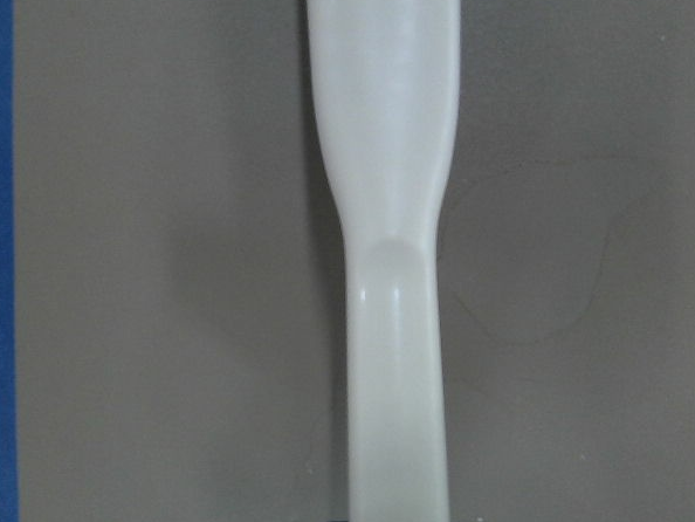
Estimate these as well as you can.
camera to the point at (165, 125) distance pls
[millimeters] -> roughly 208 millimeters
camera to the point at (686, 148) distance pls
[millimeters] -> roughly 200 millimeters
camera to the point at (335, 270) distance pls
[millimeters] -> roughly 212 millimeters
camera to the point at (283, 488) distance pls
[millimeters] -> roughly 224 millimeters
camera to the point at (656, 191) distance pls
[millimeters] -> roughly 202 millimeters
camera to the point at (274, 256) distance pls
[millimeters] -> roughly 213 millimeters
